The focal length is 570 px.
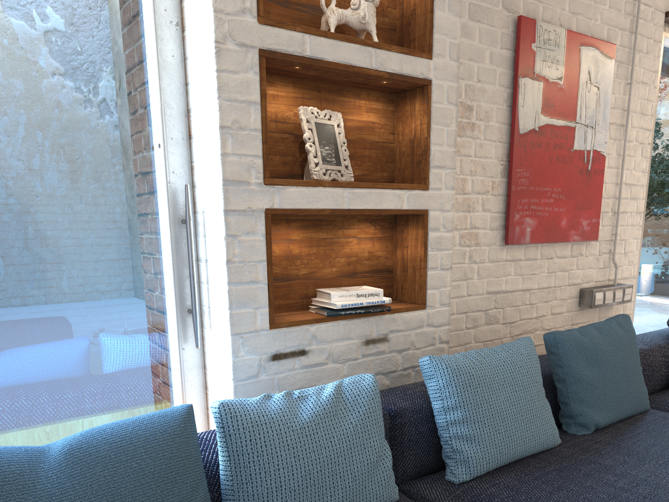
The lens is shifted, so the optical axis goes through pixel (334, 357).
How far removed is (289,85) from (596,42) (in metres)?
1.74

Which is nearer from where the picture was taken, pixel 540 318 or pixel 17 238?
pixel 17 238

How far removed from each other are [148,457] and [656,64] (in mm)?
3375

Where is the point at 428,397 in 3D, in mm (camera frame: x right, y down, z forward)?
(319, 138, 1940)

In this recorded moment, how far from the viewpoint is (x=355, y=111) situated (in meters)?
2.05

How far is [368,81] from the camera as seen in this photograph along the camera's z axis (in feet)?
6.36

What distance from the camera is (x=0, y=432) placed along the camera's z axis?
1661 mm

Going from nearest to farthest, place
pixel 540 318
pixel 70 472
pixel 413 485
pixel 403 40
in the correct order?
pixel 70 472
pixel 413 485
pixel 403 40
pixel 540 318

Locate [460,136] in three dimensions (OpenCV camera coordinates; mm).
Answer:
(526, -916, 2369)

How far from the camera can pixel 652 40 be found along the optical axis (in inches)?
120

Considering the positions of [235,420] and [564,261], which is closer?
[235,420]

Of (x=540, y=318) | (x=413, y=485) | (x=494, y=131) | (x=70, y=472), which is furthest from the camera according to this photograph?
(x=540, y=318)

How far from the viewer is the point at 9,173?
156 cm

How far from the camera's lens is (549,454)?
6.49ft

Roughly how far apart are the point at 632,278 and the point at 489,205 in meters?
1.36

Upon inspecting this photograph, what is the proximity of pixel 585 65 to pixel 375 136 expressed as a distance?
1.32 metres

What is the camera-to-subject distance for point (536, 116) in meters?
2.57

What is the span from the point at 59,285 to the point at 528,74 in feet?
6.91

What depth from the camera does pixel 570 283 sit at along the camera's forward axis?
9.87 feet

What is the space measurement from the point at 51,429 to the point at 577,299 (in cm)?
261

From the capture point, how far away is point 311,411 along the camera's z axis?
1517 mm

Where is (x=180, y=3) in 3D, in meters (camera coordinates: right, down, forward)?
(-0.45, -1.04, 1.68)

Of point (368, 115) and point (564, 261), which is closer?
point (368, 115)
